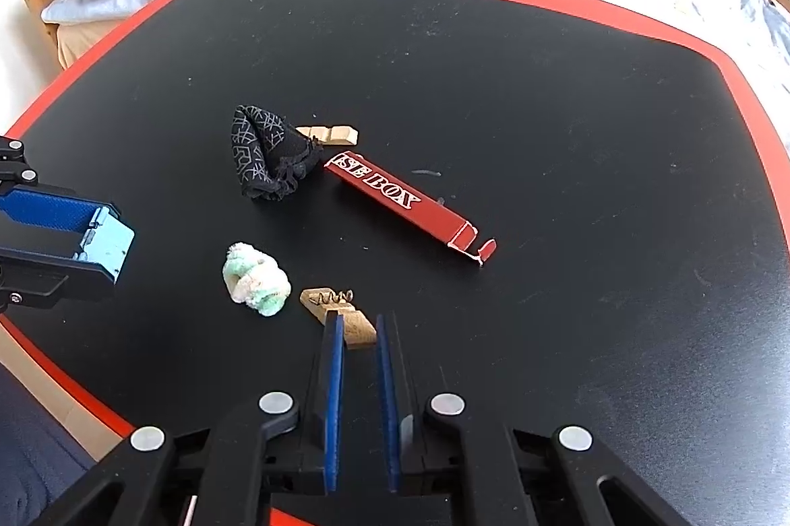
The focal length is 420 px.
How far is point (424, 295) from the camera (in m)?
0.180
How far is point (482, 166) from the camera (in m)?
0.222
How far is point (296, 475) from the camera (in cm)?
6.4
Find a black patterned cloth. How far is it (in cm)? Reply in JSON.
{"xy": [275, 157], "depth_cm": 18.2}
